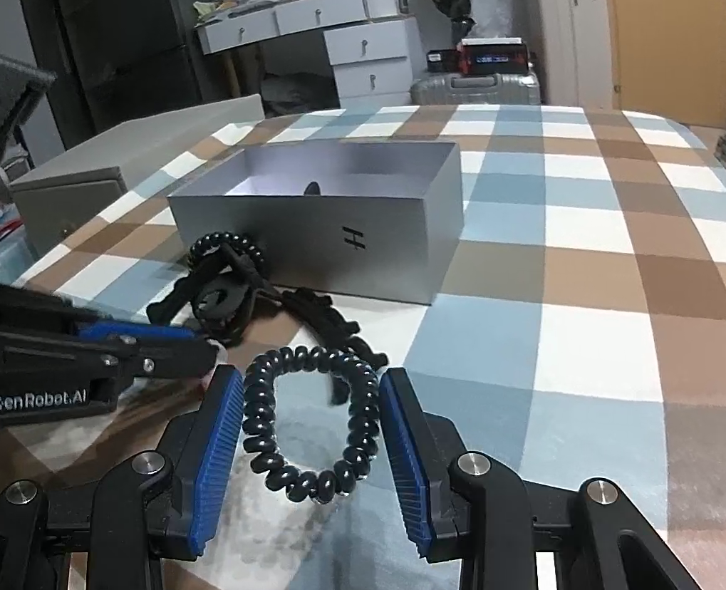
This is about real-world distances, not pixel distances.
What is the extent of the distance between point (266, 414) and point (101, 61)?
264.8 centimetres

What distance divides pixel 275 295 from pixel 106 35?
7.942 feet

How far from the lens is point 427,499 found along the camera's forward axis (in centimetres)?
7.5

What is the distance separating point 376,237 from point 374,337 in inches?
2.06

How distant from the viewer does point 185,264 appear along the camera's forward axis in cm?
32.7

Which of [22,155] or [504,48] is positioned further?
[22,155]

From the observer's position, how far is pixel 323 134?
58.5 cm

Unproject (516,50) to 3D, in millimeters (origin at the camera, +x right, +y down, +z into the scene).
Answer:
(539, -804, 1251)

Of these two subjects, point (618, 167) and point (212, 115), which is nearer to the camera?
point (618, 167)

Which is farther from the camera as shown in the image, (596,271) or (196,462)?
(596,271)

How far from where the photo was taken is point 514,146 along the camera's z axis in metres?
0.44

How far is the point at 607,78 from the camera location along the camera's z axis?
1.35 metres

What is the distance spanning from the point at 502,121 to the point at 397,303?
39.1 cm

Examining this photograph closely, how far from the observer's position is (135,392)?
0.21 metres

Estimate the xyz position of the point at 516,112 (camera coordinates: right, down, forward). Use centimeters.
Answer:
(22.2, -25.0, 55.2)

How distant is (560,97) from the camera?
1445mm

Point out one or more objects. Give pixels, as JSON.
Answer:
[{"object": "black coil hair tie", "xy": [311, 427]}]

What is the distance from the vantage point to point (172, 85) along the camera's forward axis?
1.86 m
